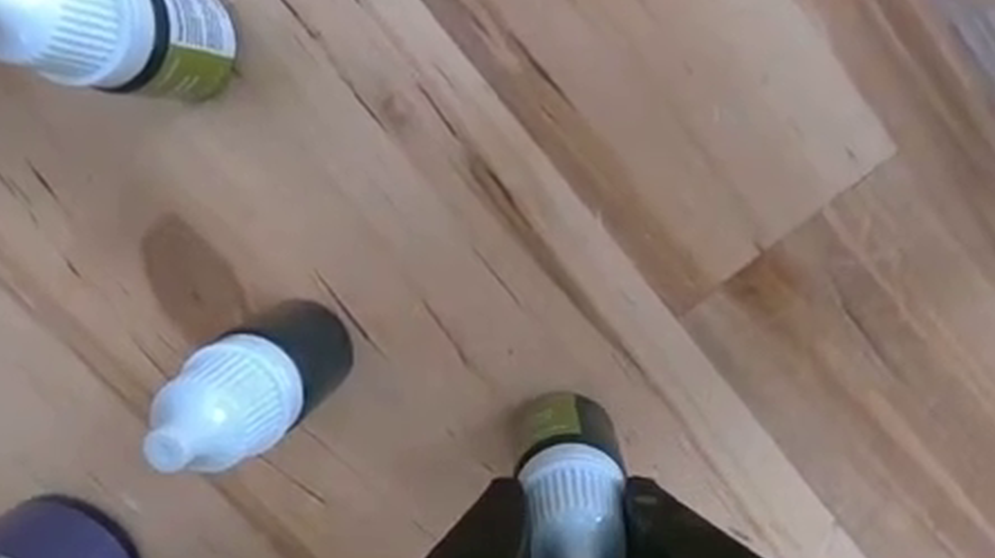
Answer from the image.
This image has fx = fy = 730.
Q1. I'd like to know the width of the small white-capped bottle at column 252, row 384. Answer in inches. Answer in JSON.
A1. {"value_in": 0.7}

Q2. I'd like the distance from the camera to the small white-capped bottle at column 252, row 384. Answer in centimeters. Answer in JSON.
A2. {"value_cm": 10.4}

